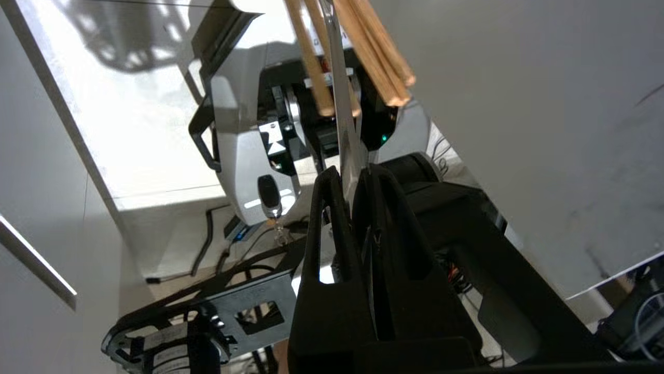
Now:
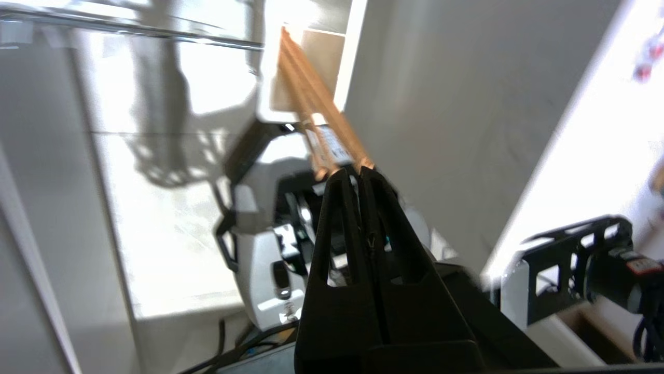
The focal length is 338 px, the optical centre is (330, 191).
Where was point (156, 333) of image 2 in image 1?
[142, 222]
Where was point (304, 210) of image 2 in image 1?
[292, 105]
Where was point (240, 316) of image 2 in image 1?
[227, 208]
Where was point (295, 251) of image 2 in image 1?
[282, 149]
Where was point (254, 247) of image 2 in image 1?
[237, 147]
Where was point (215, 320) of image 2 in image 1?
[201, 211]
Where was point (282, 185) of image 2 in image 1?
[267, 76]
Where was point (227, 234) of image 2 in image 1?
[206, 131]
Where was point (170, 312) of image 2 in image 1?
[153, 204]
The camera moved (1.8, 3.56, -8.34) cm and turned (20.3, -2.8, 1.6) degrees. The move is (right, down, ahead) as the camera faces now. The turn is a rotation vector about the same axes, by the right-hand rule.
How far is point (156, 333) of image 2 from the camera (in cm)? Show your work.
In image 1: (142, 222)
Lens distortion: small
Without the rotation = (142, 222) rotated by (-20.3, 2.8, -1.6) degrees = (148, 356)
Disparity in y = 356 − 333 = 23 px
Pixels from centre = 356 − 191 = 165 px
Depth = (focal length × move down − pixels from centre × move ahead) / disparity = (338 × 3.56 − 165 × (-8.34)) / 23 = (1203.28 − (-1376.1)) / 23 = 2579.38 / 23 = 112.1 cm
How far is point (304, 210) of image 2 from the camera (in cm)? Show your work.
In image 1: (292, 105)
Lens distortion: small
Without the rotation = (292, 105) rotated by (-20.3, 2.8, -1.6) degrees = (309, 228)
Disparity in y = 228 − 210 = 18 px
Pixels from centre = 228 − 191 = 37 px
Depth = (focal length × move down − pixels from centre × move ahead) / disparity = (338 × 3.56 − 37 × (-8.34)) / 18 = (1203.28 − (-308.58)) / 18 = 1511.86 / 18 = 84.0 cm
